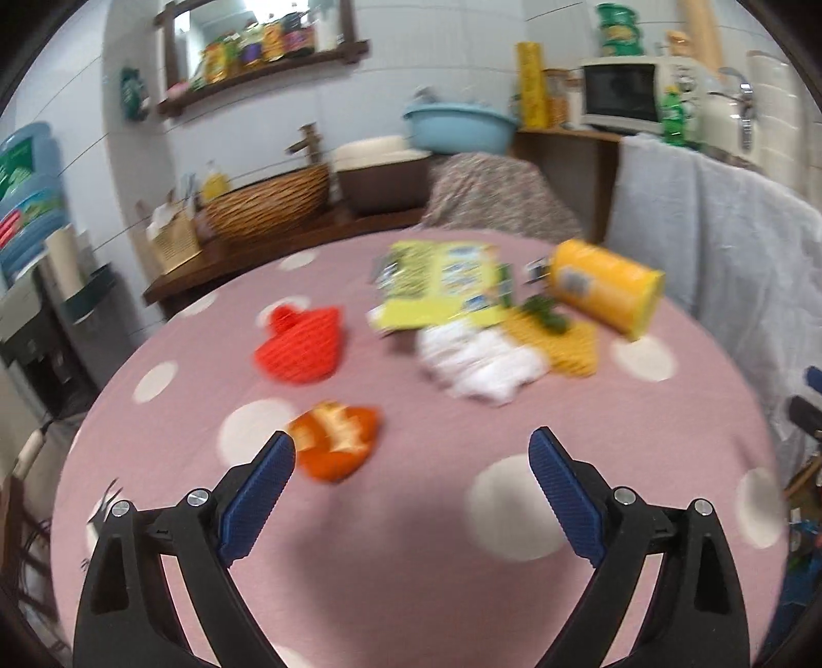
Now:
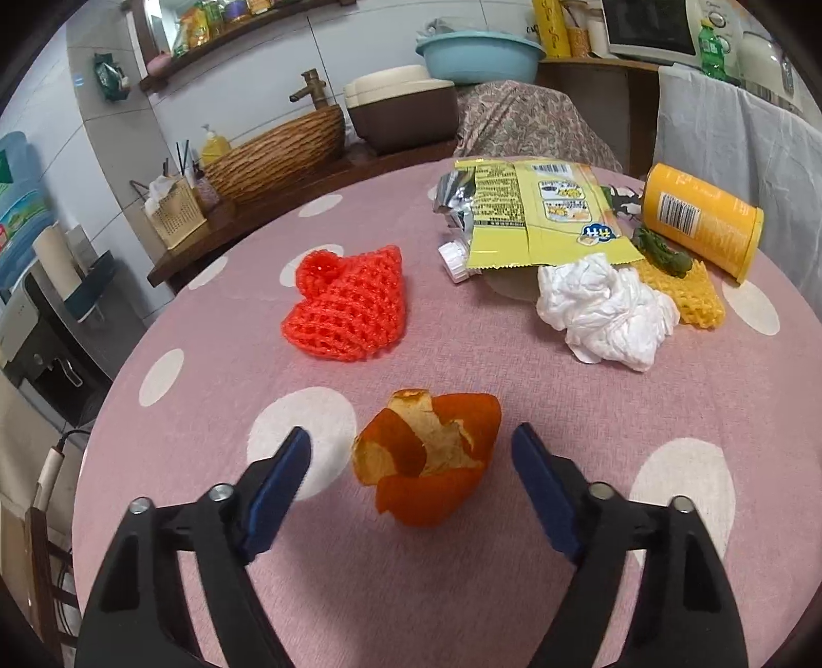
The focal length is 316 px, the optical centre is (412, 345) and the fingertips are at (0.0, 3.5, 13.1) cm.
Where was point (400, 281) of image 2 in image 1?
[339, 331]
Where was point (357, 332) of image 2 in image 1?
[304, 364]
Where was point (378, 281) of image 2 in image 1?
[324, 329]
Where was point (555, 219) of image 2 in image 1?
[449, 293]
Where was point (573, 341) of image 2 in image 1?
[443, 380]
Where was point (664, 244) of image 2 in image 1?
[554, 309]
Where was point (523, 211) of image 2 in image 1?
[428, 286]
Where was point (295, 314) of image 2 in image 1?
[264, 347]
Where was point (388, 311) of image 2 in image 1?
[328, 351]
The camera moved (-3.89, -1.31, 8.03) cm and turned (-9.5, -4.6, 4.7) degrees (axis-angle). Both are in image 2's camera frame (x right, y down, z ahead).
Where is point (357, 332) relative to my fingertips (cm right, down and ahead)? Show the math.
Same point in image 1: (304, 364)
Lens distortion: too large to triangulate
Depth ≈ 17.2 cm
Right of the camera = (x - centre x) · depth / focal length = (357 - 412) · 17.2 / 316 = -3.0 cm
Down from the camera = (y - centre y) · depth / focal length = (332 - 345) · 17.2 / 316 = -0.7 cm
From the fingertips = (right, down, depth) - fingertips = (-3.0, -0.7, 17.2) - (0.0, 3.5, 13.1) = (-3.0, -4.2, 4.1) cm
Would the fingertips close on that exact spot? no
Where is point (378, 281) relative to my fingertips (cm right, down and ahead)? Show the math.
Same point in image 1: (324, 329)
Lens distortion: too large to triangulate
Depth ≈ 17.3 cm
Right of the camera = (x - centre x) · depth / focal length = (378 - 412) · 17.3 / 316 = -1.9 cm
Down from the camera = (y - centre y) · depth / focal length = (281 - 345) · 17.3 / 316 = -3.5 cm
From the fingertips = (right, down, depth) - fingertips = (-1.9, -3.5, 17.3) - (0.0, 3.5, 13.1) = (-1.9, -7.0, 4.2) cm
Would the fingertips close on that exact spot? no
